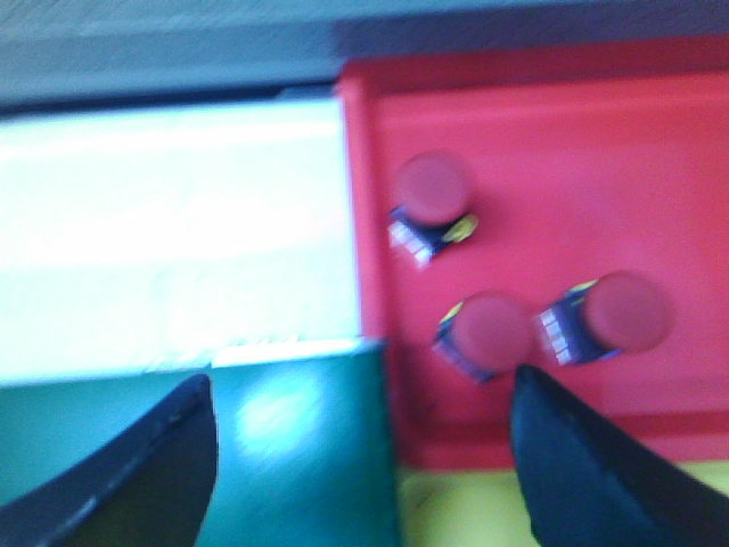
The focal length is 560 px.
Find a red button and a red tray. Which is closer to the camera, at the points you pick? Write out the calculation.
Red button: pixel (629, 313), depth ≈ 23.8 cm
Red tray: pixel (594, 145), depth ≈ 35.1 cm
Compare the depths: 23.8 < 35.1
Closer to the camera: red button
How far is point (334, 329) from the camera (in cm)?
33.3
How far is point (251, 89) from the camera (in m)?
0.362
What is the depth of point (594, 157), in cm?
34.9
